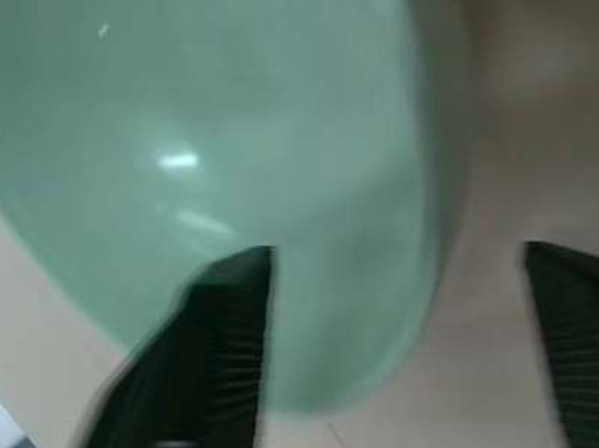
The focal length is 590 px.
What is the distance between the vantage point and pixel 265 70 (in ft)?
0.437

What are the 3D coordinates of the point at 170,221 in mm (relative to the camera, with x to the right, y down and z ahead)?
(-34, -1, 159)

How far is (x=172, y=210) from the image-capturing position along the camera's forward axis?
160 millimetres

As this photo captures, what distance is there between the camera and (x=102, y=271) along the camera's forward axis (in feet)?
0.522

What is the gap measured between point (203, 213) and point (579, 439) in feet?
0.347

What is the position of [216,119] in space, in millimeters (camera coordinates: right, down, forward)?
(-21, -26, 148)

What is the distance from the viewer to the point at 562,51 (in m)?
0.101

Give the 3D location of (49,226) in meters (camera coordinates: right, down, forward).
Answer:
(-0.066, 0.001, 0.160)

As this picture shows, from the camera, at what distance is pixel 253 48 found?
0.133 m

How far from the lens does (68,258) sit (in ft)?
0.525

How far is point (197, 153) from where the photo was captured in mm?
155

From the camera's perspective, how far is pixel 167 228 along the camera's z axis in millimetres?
159

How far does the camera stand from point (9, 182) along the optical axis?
6.18 inches
